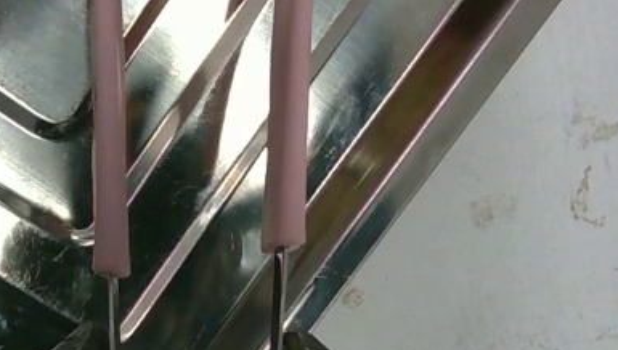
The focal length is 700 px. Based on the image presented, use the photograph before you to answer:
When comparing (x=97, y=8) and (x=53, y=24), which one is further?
(x=53, y=24)

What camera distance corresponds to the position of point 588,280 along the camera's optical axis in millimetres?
232

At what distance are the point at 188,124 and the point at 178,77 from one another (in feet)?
0.042

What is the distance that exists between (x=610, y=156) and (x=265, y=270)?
11.0cm

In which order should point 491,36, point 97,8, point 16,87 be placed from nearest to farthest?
point 97,8
point 16,87
point 491,36

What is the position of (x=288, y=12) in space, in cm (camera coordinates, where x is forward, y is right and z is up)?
(14.2, -0.5, 3.2)

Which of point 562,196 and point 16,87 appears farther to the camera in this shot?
point 562,196

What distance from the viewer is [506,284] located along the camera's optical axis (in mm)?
225

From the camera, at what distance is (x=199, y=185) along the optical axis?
196 mm

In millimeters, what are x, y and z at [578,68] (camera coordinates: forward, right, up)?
(219, 77, 30)

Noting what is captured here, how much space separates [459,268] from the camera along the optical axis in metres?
0.220

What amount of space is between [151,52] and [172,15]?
11 mm

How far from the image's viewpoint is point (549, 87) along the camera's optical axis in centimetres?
21.8

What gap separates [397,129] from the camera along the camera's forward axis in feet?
0.667

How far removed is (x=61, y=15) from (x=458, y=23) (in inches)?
4.22

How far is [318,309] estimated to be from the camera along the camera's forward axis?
0.203 metres

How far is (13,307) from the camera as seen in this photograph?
0.187 metres

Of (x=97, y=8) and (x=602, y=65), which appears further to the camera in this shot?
(x=602, y=65)

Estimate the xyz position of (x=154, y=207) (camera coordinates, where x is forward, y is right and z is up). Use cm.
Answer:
(19.4, -4.4, -0.9)

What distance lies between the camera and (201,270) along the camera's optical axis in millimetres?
200

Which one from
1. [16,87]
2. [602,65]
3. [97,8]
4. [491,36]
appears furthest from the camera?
[602,65]

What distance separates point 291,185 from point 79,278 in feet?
0.288

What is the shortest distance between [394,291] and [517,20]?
8.3cm
